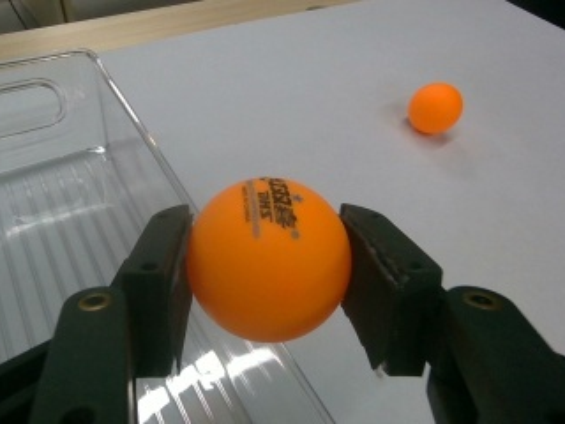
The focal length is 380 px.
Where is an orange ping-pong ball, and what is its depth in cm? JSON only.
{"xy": [267, 253], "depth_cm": 6.8}
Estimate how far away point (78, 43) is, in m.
0.383
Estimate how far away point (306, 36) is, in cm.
39.9
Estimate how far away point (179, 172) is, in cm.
26.5
